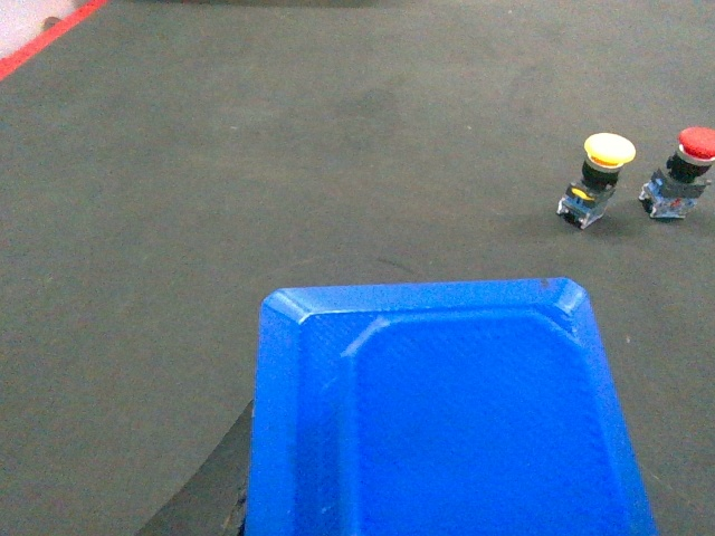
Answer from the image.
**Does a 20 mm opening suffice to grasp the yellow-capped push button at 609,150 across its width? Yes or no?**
No.

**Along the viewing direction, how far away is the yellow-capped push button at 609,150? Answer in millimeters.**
368 mm.

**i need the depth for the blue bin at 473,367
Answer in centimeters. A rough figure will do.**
6 cm.

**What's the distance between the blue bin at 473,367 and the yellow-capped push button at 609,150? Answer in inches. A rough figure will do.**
15 in.

